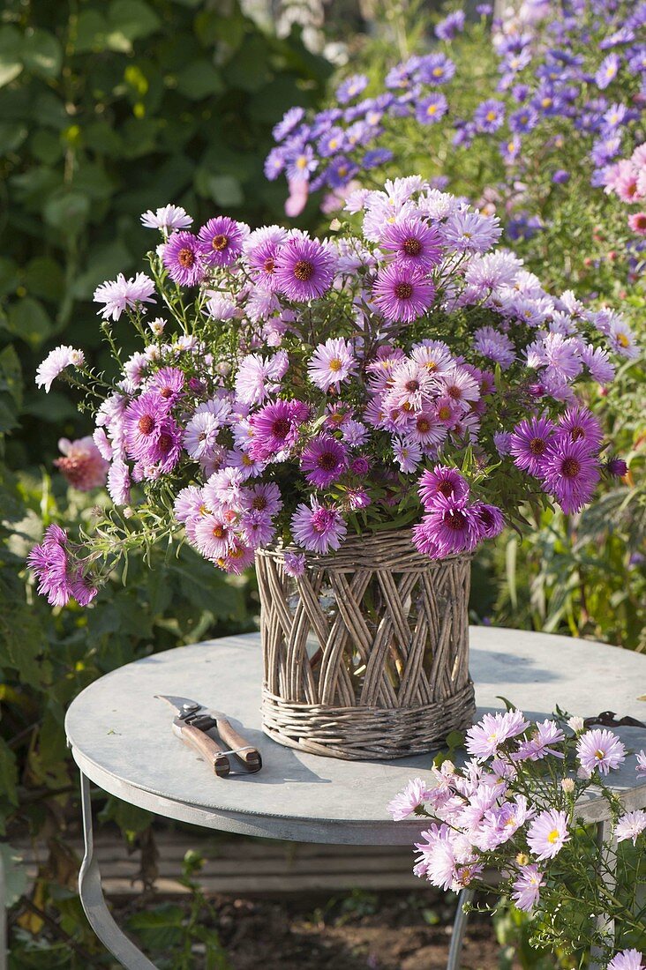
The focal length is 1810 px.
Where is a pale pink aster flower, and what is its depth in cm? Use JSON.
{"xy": [494, 733], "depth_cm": 140.9}
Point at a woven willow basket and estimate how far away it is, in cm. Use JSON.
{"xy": [365, 649], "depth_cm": 151.2}
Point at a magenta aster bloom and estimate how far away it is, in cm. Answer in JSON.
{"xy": [570, 473], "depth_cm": 143.3}
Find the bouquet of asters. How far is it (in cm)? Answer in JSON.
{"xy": [335, 390], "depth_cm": 143.9}
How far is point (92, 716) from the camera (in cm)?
166.3
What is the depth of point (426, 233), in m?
1.42
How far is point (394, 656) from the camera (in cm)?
153.4
